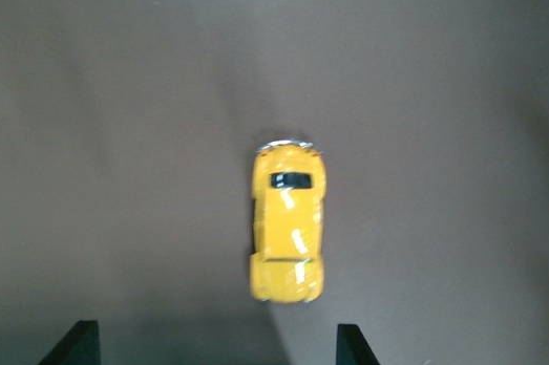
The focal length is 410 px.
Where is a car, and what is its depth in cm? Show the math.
Pixel: (288, 222)
Endpoints: (287, 302), (289, 141)
Apparent span = √((289 − 287)² + (302 − 141)²) = 161 px
True span ≈ 10.7 cm
Distance = focal length × true span / apparent span = 410 × 10.7 / 161 = 27.2 cm
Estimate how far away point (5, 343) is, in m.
0.301
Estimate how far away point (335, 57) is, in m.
0.264
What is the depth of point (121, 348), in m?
0.300
